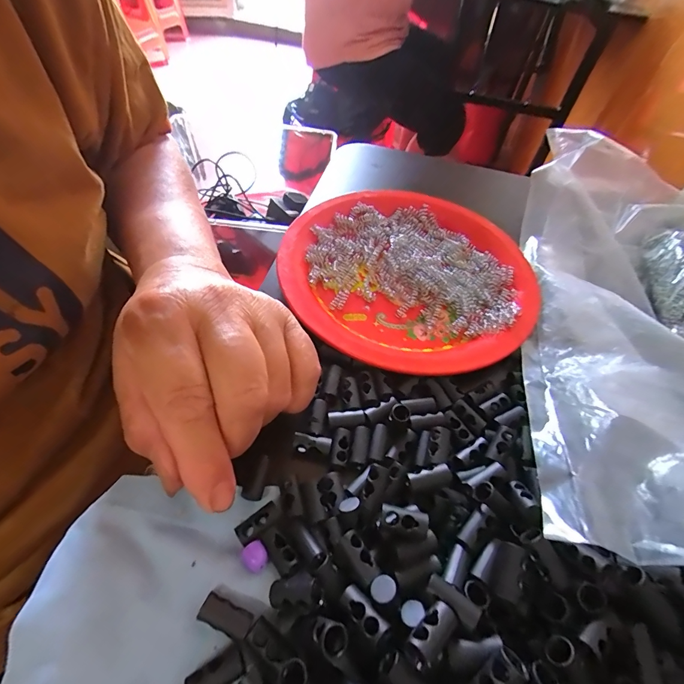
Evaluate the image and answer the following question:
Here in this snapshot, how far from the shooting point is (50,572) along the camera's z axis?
0.442 feet

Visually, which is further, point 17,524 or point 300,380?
point 17,524

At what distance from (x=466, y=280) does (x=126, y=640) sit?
0.804 ft

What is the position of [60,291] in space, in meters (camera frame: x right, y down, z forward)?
(-0.141, -0.025, 0.185)

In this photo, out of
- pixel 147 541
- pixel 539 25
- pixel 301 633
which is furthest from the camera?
pixel 539 25

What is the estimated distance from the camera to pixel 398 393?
18.8 centimetres

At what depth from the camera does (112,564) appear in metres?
0.139

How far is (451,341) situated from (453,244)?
86 millimetres

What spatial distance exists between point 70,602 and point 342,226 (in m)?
0.244

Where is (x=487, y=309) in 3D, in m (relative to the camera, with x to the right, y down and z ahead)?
(0.092, -0.021, 0.233)

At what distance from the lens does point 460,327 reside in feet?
0.737

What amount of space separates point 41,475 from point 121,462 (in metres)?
0.037

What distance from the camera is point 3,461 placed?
0.599ft

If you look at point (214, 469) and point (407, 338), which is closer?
point (214, 469)

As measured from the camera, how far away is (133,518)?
0.492ft

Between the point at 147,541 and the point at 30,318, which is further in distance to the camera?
the point at 30,318

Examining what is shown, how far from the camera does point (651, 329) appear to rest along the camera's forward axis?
0.188 metres

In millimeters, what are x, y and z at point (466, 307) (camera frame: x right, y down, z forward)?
(79, -22, 235)

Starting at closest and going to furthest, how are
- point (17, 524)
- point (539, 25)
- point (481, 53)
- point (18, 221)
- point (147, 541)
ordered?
point (147, 541) → point (18, 221) → point (17, 524) → point (539, 25) → point (481, 53)

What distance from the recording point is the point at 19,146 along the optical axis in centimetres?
16.1

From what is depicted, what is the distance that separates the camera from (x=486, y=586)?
0.429ft

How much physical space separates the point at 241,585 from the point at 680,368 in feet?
0.699

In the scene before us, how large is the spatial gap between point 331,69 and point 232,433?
1.502 m
